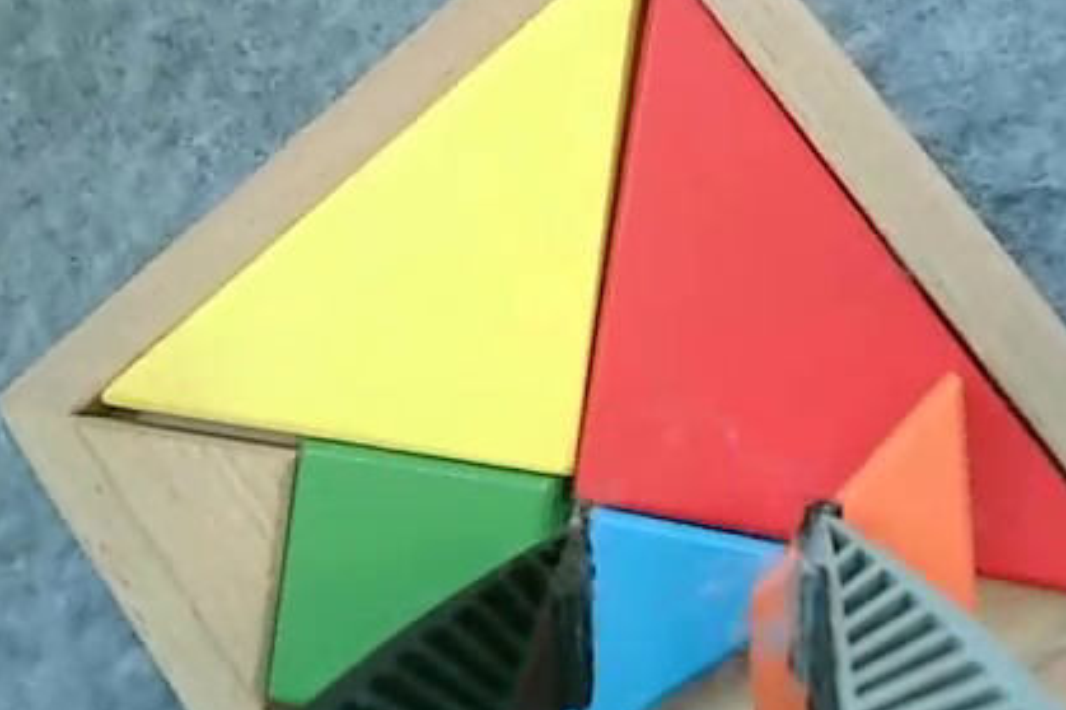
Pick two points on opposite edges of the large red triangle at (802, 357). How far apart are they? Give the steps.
Physical size ≈ 4.5 cm
Endpoints: (612, 503), (909, 276)
Apparent size = √((909 − 612)² + (503 − 276)²) = 374 px
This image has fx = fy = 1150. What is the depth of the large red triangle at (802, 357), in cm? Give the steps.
Distance = focal length × physical size / apparent size = 1150 × 4.5 / 374 = 13.8 cm
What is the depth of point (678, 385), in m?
0.140
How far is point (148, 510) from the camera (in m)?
0.156
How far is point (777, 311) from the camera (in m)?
0.138
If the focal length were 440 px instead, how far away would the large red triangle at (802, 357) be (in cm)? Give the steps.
Distance = focal length × physical size / apparent size = 440 × 4.5 / 374 = 5.3 cm
